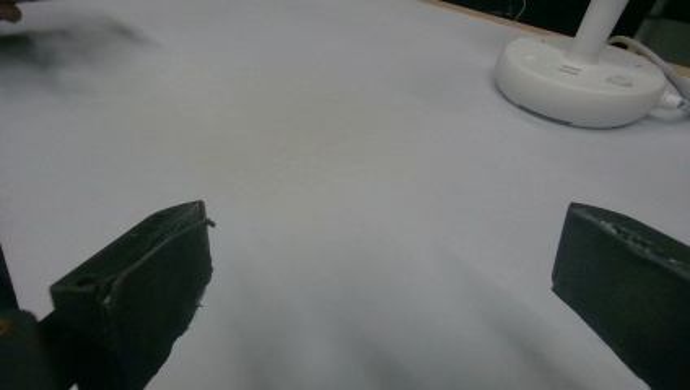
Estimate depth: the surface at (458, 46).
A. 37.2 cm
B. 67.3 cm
A
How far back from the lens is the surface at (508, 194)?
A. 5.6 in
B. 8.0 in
B
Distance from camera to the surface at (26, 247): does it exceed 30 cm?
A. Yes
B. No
B
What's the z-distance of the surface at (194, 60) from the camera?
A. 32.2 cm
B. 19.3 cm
A
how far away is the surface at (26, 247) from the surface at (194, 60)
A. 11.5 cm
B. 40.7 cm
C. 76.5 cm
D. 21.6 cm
D
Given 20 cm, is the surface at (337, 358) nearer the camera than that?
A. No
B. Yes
B
